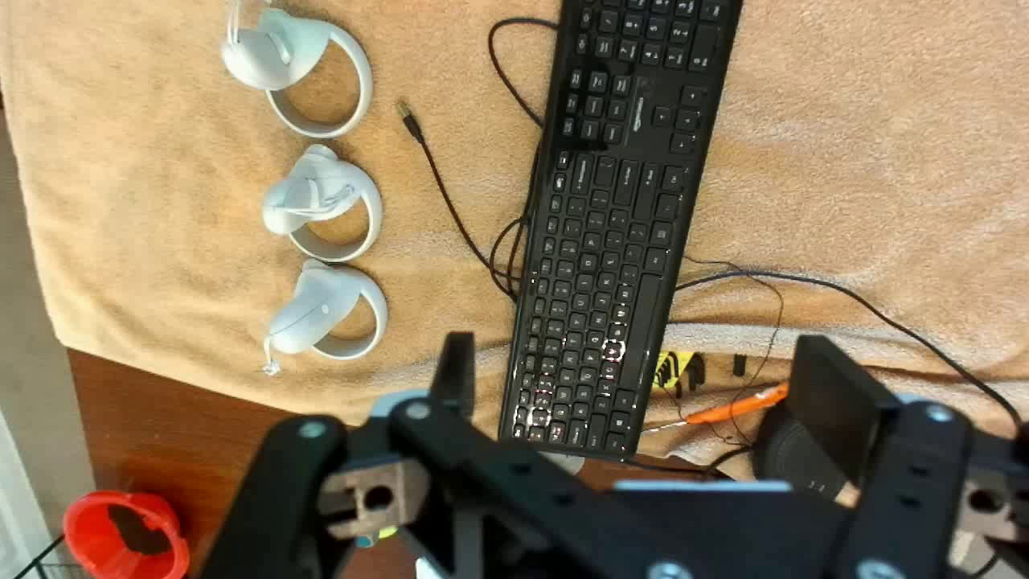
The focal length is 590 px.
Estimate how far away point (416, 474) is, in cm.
11.2
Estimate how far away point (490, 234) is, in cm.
55.5
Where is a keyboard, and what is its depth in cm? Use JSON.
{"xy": [641, 57], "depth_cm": 47.2}
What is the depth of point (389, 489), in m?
0.114
